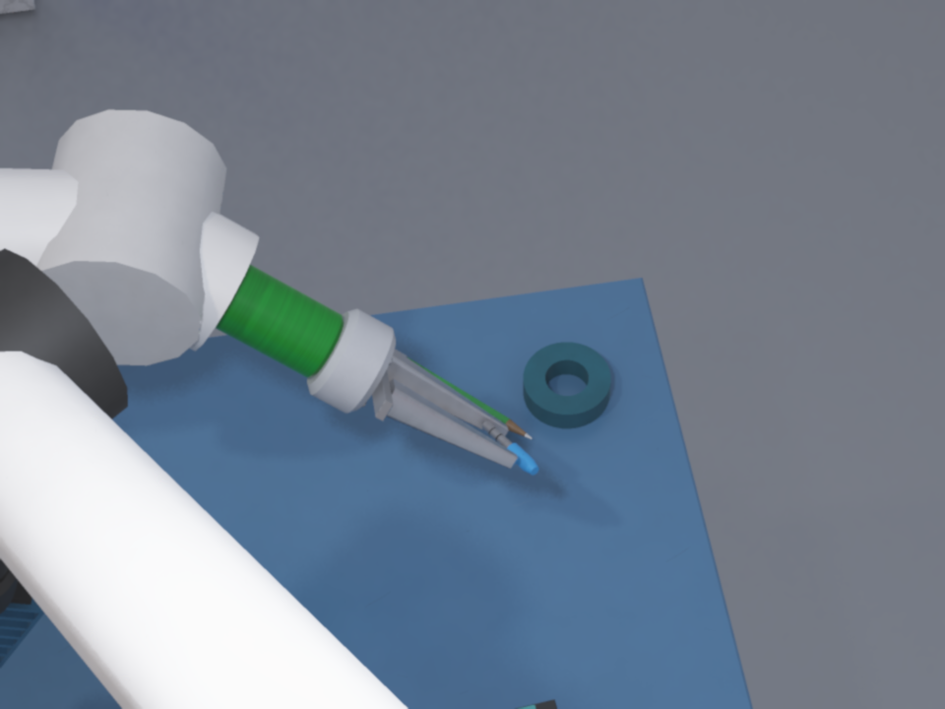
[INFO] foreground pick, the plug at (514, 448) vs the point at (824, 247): The plug at (514, 448)
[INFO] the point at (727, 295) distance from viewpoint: 9 ft
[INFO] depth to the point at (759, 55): 9 ft
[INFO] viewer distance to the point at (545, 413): 5 ft
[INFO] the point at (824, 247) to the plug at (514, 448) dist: 5 ft
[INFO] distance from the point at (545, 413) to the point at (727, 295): 4 ft
